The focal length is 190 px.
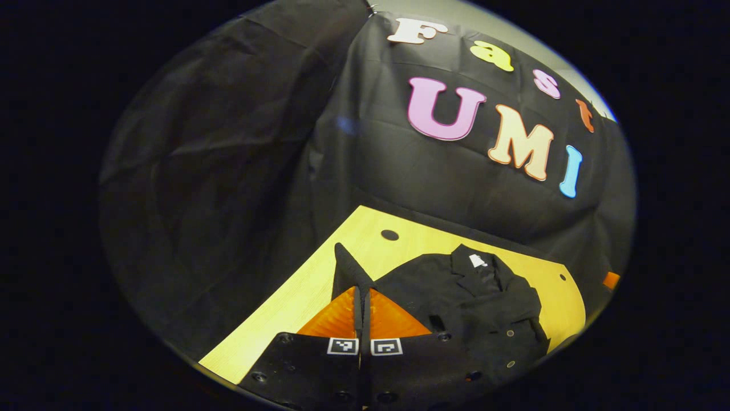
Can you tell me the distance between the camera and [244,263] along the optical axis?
44.7 centimetres

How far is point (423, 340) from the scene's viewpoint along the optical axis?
6.0 centimetres

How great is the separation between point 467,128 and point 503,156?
0.199 meters

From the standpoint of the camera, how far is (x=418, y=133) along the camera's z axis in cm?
65.4

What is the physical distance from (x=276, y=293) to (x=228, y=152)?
34.9cm

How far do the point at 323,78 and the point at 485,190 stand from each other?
2.786ft

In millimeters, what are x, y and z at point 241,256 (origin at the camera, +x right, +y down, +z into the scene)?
(-363, 164, 430)

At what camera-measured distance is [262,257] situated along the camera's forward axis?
0.552m

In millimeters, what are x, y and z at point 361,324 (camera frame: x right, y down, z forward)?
(-2, 75, 83)

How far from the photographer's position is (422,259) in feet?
1.260

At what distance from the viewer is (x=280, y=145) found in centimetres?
50.5

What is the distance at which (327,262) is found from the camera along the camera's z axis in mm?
332

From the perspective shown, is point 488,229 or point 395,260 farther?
point 488,229

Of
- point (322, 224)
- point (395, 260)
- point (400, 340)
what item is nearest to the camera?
point (400, 340)

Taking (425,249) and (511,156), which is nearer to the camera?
(425,249)

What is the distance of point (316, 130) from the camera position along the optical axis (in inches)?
27.28

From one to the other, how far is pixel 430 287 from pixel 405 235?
0.677ft

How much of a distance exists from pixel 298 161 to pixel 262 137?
253mm

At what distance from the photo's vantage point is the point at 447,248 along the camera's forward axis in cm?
46.7

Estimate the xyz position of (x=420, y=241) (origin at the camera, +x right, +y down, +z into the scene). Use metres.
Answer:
(0.155, 0.107, 0.476)

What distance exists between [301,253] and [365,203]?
0.431 meters

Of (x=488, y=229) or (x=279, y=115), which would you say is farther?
(x=488, y=229)

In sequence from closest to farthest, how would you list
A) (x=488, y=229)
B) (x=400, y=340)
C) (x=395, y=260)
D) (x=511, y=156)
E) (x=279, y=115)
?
(x=400, y=340) → (x=395, y=260) → (x=279, y=115) → (x=511, y=156) → (x=488, y=229)
